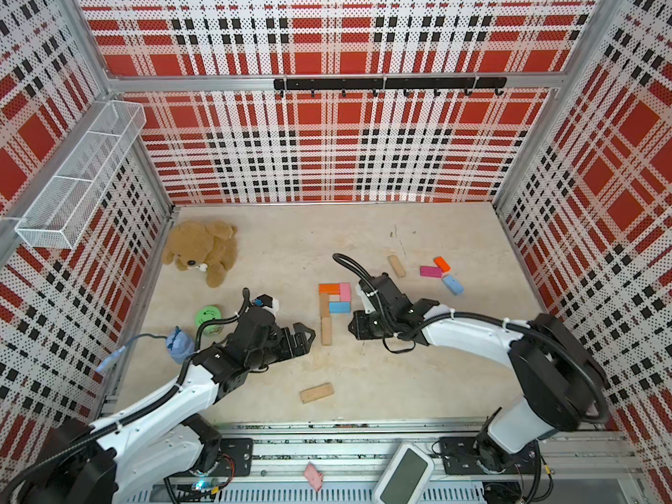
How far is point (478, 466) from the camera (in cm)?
73.1
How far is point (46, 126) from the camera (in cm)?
72.9
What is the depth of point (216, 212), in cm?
124.7
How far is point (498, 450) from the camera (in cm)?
64.1
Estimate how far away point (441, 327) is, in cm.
59.0
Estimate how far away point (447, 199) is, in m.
1.255
